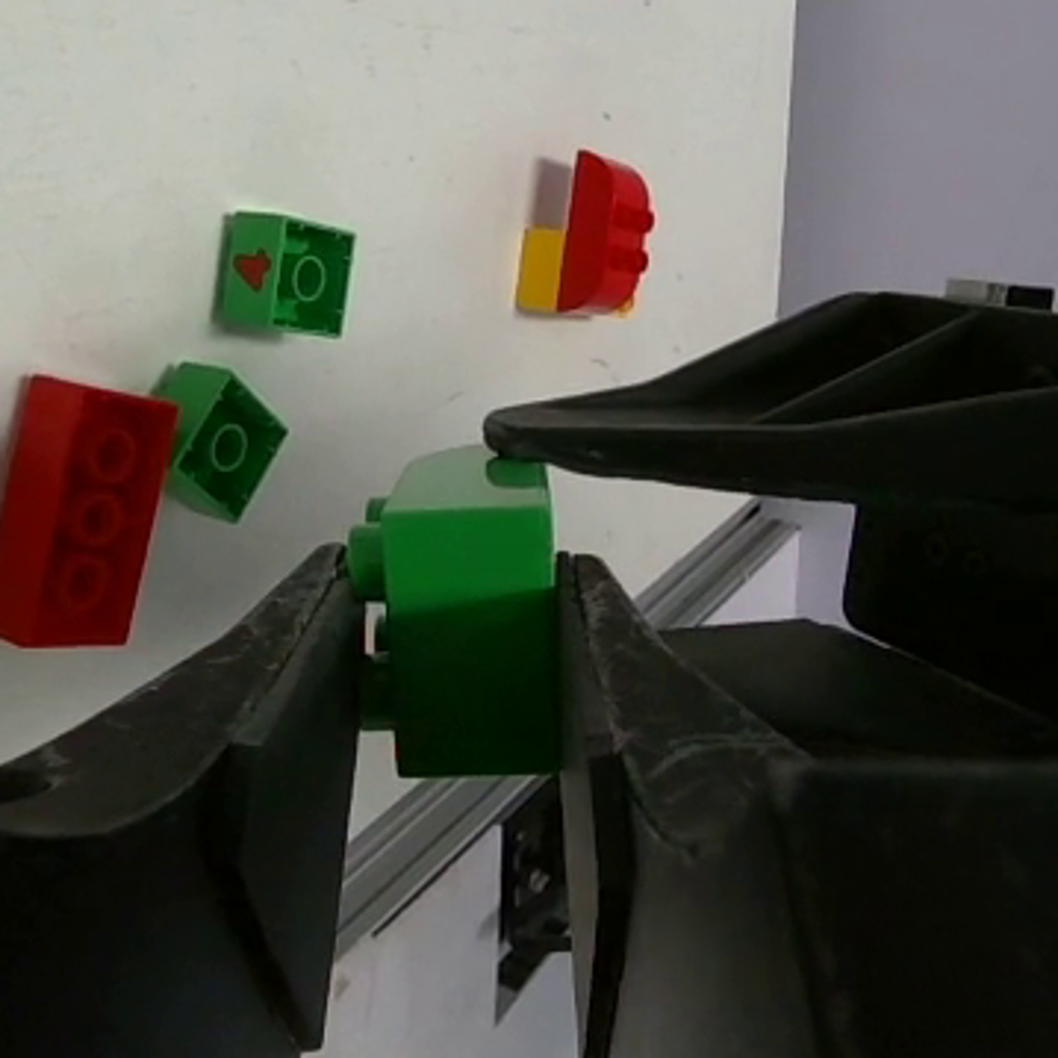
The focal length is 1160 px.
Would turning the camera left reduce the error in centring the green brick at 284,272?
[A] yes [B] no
A

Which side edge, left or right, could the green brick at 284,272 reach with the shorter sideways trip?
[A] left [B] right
A

